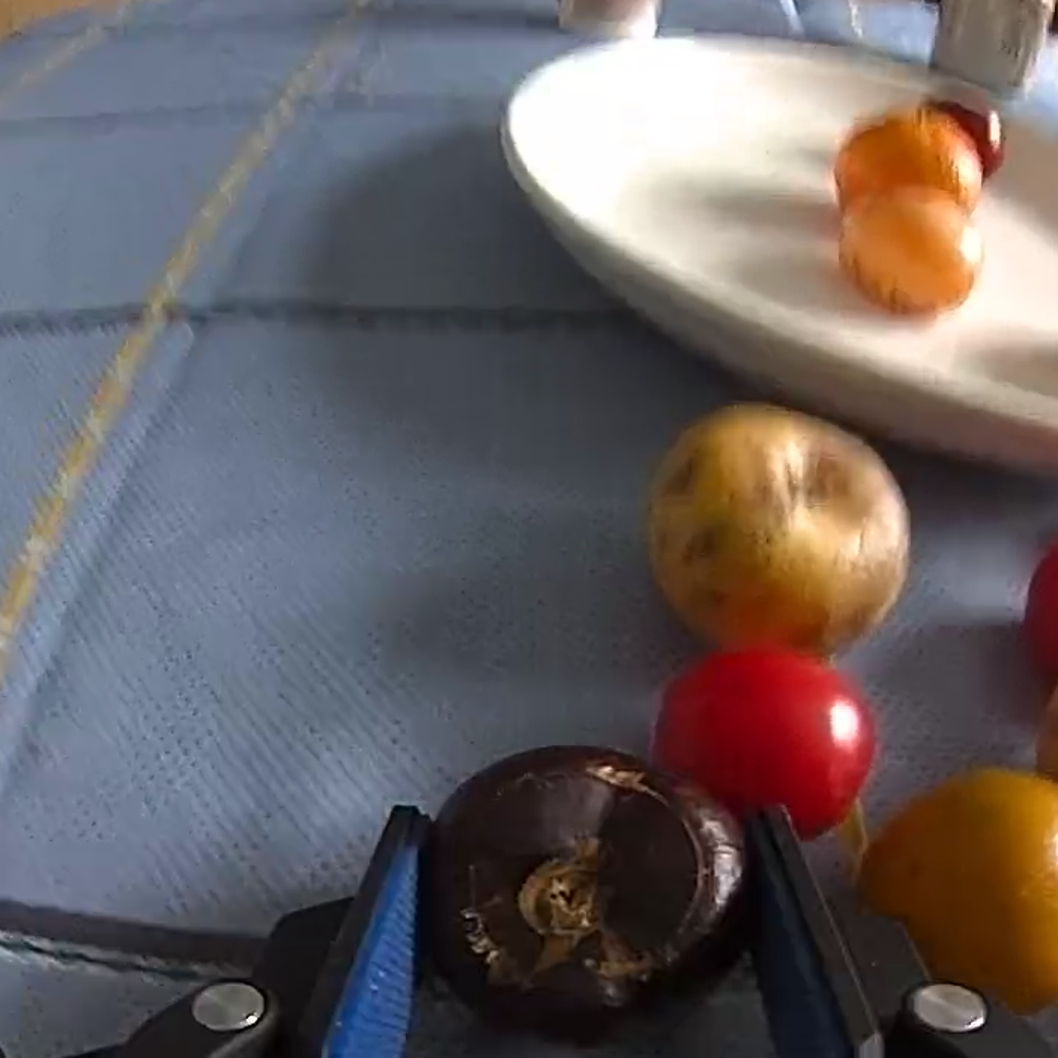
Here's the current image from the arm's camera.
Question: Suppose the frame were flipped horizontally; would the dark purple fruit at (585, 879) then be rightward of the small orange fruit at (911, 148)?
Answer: Yes

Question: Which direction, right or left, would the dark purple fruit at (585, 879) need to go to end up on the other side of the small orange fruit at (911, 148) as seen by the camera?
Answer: Right

